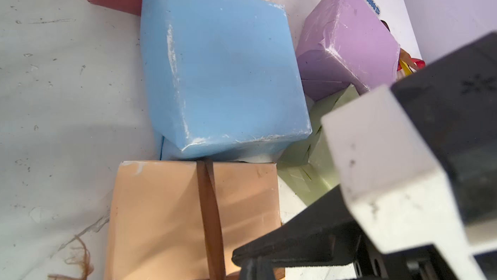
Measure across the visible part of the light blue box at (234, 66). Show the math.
Real size ≈ 14.1 cm
Opposite edges: (142, 64), (298, 68)
Apparent size = √((298 − 142)² + (68 − 64)²) = 156 px
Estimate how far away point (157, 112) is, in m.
0.188
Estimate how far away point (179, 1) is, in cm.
18.4
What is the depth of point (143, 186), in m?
0.158
